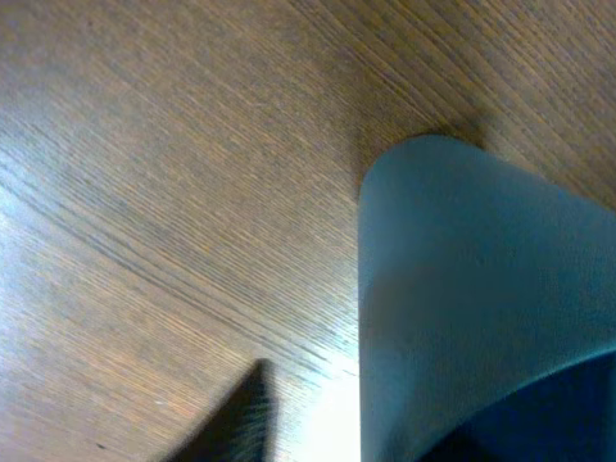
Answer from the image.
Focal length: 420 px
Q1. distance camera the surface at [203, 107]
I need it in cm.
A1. Close to 20 cm.

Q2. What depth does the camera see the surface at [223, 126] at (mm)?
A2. About 207 mm from the camera.

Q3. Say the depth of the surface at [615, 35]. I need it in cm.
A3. The camera is 18 cm from the surface at [615, 35].

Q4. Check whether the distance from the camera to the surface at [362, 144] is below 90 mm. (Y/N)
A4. N

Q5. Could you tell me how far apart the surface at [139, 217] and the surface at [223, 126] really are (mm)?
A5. It comes to 70 mm.

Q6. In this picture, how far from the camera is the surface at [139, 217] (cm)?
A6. Around 23 cm.

